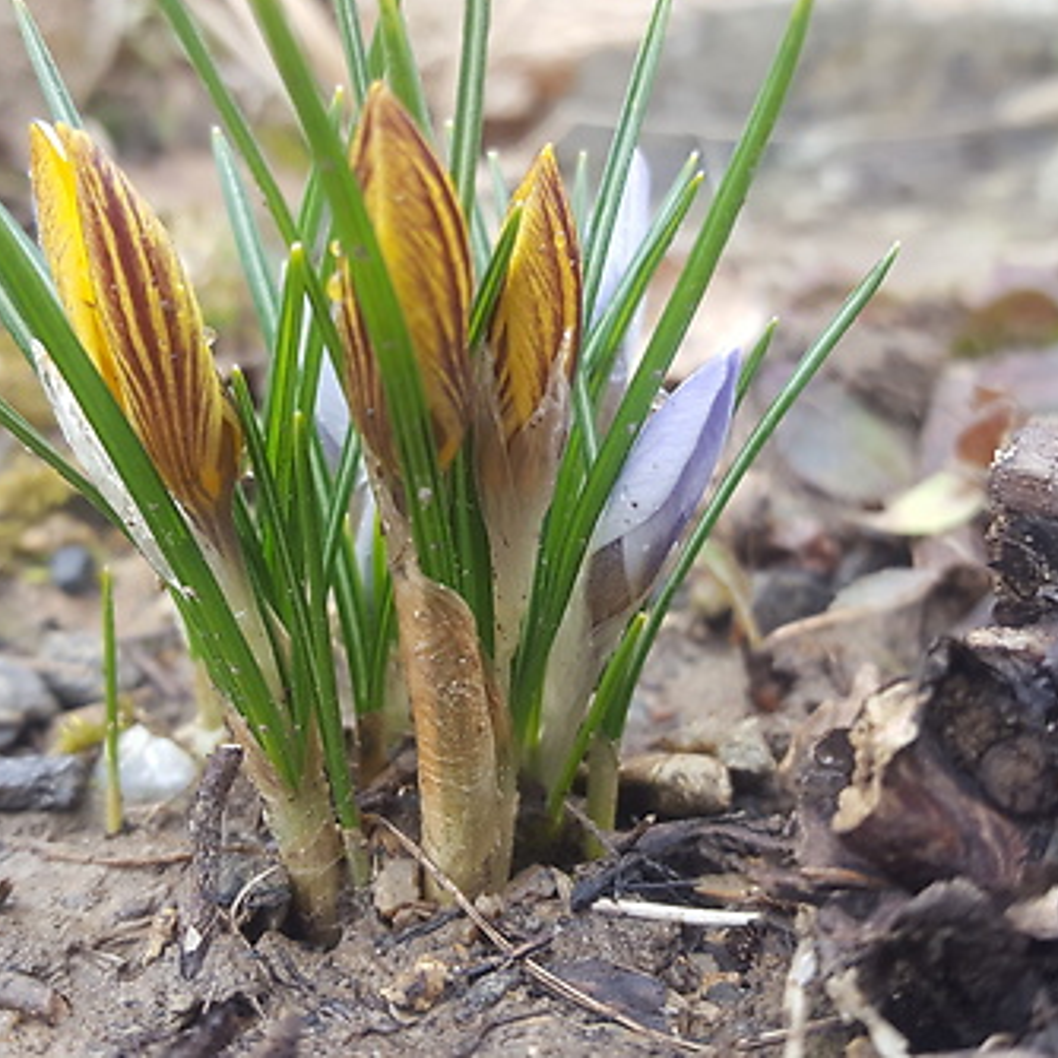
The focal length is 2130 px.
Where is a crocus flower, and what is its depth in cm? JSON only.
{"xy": [530, 394], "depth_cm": 16.6}
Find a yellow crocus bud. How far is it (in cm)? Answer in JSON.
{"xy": [137, 318], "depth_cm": 15.9}
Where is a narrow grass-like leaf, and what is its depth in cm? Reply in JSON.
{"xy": [52, 331], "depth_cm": 15.3}
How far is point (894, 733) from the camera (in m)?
0.155
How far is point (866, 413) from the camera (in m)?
0.310
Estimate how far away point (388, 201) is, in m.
0.148
